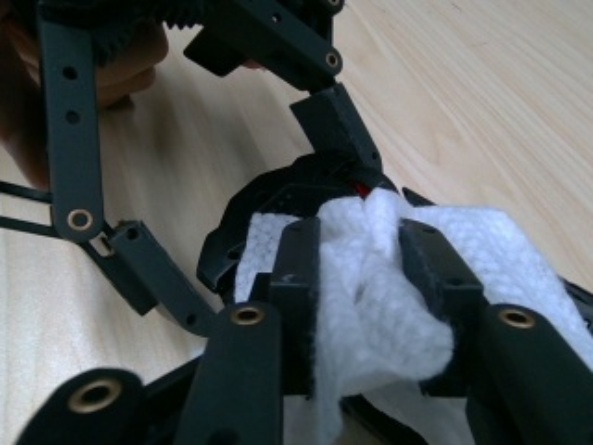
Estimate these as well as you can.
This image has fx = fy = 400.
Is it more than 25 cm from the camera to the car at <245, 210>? No.
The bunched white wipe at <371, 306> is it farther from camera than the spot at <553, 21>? No.
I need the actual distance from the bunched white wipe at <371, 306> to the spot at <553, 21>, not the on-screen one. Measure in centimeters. Approx. 32.1 cm.
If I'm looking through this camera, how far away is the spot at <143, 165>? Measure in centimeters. Approx. 17.2 cm.
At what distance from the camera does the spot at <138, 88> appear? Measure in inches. Approx. 6.3 in.
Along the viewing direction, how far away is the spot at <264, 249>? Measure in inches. Approx. 4.3 in.
